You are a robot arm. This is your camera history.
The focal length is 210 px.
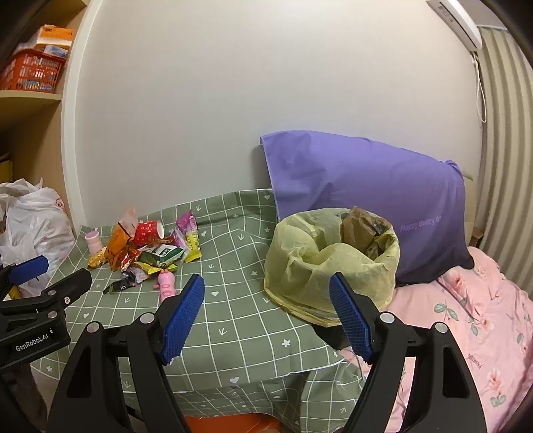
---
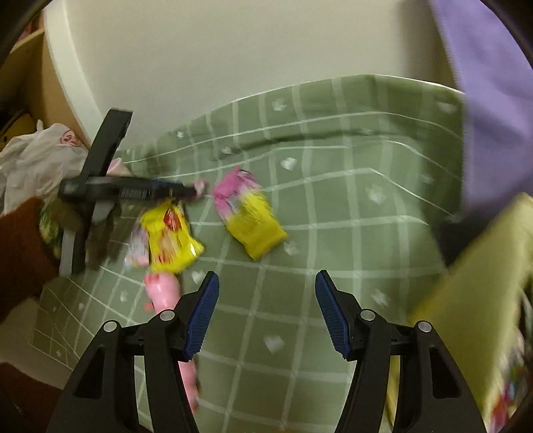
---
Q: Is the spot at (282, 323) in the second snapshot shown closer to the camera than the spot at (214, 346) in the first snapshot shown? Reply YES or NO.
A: YES
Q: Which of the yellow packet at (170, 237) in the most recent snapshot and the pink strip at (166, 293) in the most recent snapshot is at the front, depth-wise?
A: the pink strip
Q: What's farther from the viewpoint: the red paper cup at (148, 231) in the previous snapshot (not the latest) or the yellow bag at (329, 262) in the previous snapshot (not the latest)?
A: the red paper cup
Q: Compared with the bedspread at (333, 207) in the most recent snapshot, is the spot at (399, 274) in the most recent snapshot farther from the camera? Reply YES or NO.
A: NO
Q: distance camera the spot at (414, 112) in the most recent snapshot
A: about 14.8 centimeters
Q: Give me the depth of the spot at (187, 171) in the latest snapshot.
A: about 33.1 centimeters
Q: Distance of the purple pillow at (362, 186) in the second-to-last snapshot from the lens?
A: about 52.1 centimeters
